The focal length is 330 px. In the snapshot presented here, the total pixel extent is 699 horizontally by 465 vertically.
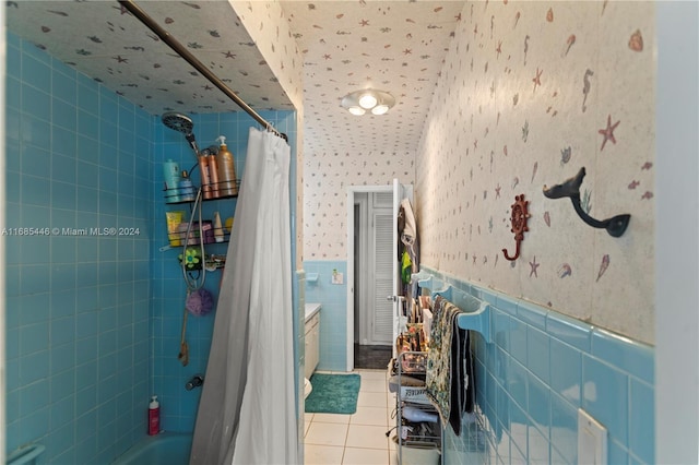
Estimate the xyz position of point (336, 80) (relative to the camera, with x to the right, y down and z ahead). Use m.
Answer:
(-0.08, -0.91, 2.01)

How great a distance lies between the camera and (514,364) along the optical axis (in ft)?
2.65

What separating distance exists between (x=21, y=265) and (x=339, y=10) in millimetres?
1491

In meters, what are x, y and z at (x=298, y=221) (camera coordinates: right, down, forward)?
(-0.26, -0.06, 1.72)

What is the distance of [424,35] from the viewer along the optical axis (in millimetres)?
1550

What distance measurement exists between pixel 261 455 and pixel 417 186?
2.61m

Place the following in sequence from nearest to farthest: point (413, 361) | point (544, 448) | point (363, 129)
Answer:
point (544, 448), point (413, 361), point (363, 129)

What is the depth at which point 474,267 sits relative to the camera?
46.2 inches

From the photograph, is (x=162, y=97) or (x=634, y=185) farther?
(x=162, y=97)

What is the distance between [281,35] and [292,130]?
415 mm

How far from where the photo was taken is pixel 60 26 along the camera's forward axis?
1044 mm

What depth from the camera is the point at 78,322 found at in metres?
1.33

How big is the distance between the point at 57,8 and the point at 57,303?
979 millimetres

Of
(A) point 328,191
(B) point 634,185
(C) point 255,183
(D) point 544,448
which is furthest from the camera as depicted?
(A) point 328,191

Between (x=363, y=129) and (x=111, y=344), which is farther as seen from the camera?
(x=363, y=129)

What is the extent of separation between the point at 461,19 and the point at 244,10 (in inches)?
35.1

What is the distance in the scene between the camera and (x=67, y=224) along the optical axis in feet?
4.19

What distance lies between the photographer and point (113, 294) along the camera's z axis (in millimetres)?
1514

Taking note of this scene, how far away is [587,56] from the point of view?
555 mm

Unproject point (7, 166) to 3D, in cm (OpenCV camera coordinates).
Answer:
(-111, -21, 109)

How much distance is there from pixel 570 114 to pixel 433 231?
1.67 m

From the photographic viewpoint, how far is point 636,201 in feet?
1.47
